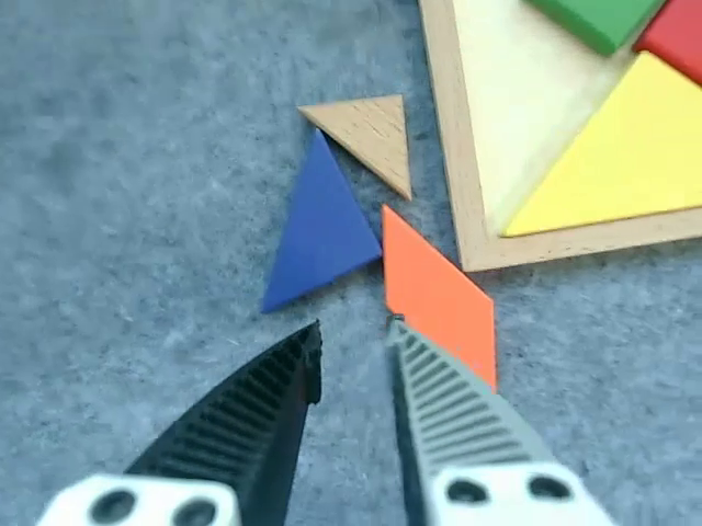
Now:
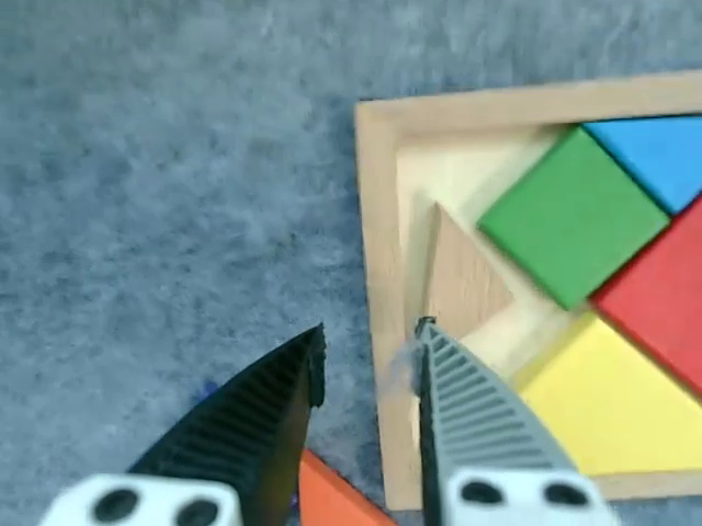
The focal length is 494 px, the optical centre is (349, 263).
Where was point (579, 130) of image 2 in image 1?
out of view
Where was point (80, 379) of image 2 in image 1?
[185, 145]
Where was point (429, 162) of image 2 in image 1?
out of view
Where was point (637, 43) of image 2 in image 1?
out of view
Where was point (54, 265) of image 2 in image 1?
[168, 42]
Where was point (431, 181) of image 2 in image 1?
out of view
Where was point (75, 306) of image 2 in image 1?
[184, 78]
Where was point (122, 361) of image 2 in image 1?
[223, 126]
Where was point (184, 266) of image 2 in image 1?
[280, 36]
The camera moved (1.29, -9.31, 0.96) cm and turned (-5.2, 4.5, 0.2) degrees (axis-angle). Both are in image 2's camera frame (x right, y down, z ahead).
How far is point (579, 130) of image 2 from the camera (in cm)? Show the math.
Match in image 1: out of view, so can't triangulate
Depth by eye ≈ 12.8 cm
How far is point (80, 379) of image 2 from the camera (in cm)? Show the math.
Match in image 1: (185, 145)
Lens distortion: small
Without the rotation = (185, 145) rotated by (5.2, -4.5, -0.2) degrees = (135, 93)
Shift in y = 93 − 379 = -286 px
Pixels from centre = 93 − 263 = -170 px
Depth = (focal length × move down − pixels from centre × move ahead) / shift = (494 × (-9.31) − (-170) × 0.96) / (-286) = (-4599.14 − (-163.2)) / (-286) = -4435.94 / (-286) = 15.5 cm
